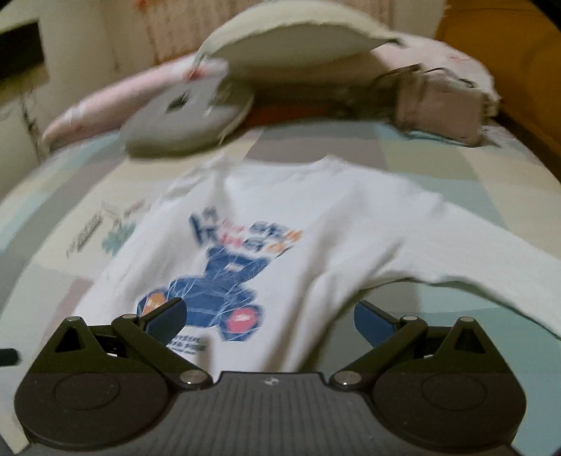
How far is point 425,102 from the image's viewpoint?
0.429 metres

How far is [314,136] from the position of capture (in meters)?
0.472

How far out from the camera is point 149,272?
0.213 metres

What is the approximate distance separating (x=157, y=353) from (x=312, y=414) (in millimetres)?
46

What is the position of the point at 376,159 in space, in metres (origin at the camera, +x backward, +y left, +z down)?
(-0.390, -0.171, -0.132)

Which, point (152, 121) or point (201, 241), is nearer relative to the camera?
point (201, 241)

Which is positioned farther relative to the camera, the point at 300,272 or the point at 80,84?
the point at 80,84

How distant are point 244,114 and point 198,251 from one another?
0.389 m

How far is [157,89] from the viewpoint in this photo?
0.652 meters

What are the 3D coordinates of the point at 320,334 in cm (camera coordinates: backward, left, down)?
(-18.5, -3.6, 7.1)

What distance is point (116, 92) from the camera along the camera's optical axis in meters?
0.691

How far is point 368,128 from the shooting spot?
0.481 meters

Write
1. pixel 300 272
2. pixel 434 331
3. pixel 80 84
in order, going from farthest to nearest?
pixel 80 84, pixel 300 272, pixel 434 331

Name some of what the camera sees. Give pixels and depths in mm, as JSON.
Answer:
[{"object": "sleeve", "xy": [473, 252], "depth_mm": 232}, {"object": "printed bear", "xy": [217, 280], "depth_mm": 225}, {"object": "handbag", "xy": [438, 105], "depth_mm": 416}]

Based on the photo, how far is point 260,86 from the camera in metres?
0.596

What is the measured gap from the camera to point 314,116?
55.6 cm

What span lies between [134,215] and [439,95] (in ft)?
2.050

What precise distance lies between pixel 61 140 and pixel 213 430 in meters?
1.404
